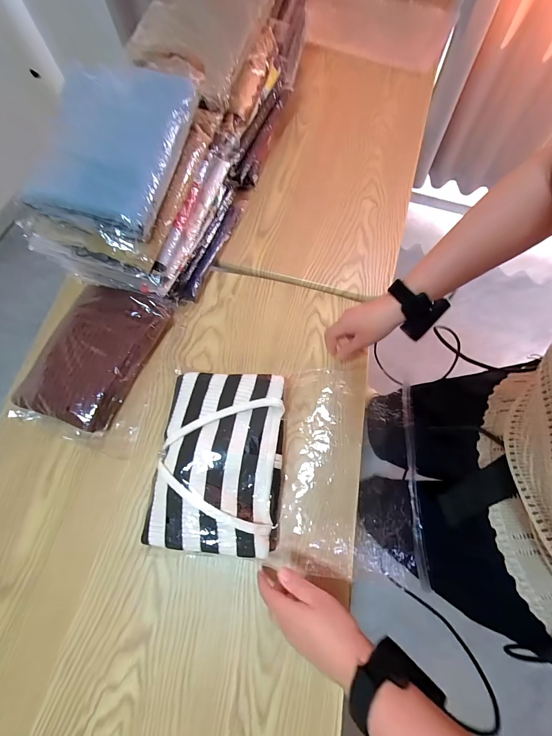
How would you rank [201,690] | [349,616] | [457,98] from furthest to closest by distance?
[457,98]
[201,690]
[349,616]

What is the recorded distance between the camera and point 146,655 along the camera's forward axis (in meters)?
0.389

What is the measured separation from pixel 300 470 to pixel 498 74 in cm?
154.4

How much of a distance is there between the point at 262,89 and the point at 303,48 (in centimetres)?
46.9

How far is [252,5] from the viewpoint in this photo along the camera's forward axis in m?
0.497

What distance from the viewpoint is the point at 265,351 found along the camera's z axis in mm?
535

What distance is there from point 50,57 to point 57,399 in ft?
6.850

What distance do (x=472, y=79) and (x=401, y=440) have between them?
1.272m

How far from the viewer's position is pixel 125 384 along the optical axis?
49.9 cm

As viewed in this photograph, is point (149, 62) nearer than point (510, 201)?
No

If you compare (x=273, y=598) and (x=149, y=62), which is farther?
(x=149, y=62)

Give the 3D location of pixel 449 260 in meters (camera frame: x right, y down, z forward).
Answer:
(0.217, -0.134, 0.381)

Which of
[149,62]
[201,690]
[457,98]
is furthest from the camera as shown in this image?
[457,98]

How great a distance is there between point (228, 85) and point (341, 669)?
30.71 inches

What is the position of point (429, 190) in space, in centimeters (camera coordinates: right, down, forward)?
(73.3, -84.8, 145.3)

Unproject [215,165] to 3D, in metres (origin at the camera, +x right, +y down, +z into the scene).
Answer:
(-0.102, -0.340, 0.512)

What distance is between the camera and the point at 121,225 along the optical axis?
15.67 inches

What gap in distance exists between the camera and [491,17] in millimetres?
948

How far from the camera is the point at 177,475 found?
404mm

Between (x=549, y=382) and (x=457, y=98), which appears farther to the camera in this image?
(x=457, y=98)

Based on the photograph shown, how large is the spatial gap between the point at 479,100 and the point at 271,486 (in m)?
1.586

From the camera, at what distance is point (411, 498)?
43.9 cm

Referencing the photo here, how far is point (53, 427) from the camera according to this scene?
48.6 cm
